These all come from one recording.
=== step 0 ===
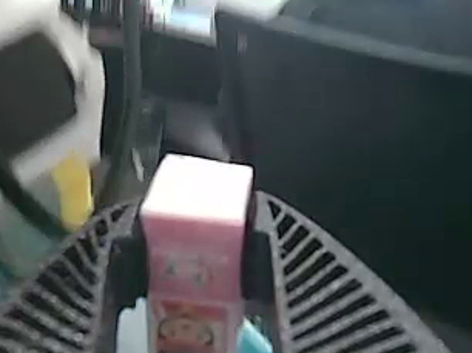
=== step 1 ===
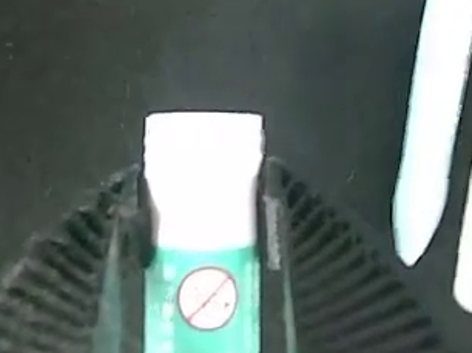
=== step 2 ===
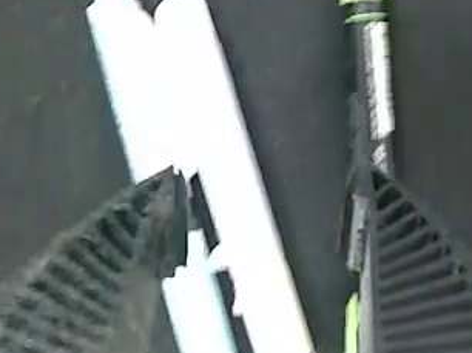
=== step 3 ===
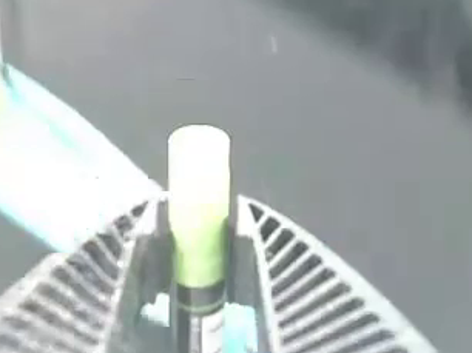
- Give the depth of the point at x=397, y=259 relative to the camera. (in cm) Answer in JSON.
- {"estimate_cm": 39.1}
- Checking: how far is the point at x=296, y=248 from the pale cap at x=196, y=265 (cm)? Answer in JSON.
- {"estimate_cm": 2.4}
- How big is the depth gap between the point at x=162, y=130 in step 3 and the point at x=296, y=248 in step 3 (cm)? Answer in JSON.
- {"estimate_cm": 31.2}
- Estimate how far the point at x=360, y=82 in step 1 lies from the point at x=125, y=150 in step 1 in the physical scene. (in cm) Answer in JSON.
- {"estimate_cm": 6.0}
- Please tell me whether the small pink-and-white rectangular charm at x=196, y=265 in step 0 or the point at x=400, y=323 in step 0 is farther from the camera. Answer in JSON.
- {"estimate": "small pink-and-white rectangular charm at x=196, y=265 in step 0"}
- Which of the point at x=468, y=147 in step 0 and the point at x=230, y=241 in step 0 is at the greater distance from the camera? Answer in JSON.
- {"estimate": "point at x=468, y=147 in step 0"}
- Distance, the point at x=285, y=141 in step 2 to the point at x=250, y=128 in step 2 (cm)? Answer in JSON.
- {"estimate_cm": 1.0}
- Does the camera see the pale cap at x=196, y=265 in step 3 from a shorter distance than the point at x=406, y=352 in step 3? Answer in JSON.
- {"estimate": false}
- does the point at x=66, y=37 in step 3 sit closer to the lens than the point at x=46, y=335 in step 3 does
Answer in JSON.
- {"estimate": false}
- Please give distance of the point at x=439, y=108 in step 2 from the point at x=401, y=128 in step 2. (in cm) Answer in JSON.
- {"estimate_cm": 1.1}
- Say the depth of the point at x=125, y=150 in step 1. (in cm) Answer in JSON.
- {"estimate_cm": 17.4}
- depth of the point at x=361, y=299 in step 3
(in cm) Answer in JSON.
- {"estimate_cm": 9.8}
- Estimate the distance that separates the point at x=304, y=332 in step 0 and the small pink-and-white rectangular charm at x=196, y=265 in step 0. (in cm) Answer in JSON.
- {"estimate_cm": 3.6}
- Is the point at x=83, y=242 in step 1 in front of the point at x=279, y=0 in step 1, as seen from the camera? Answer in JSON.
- {"estimate": true}
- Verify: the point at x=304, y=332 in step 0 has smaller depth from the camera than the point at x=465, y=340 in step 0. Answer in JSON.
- {"estimate": true}
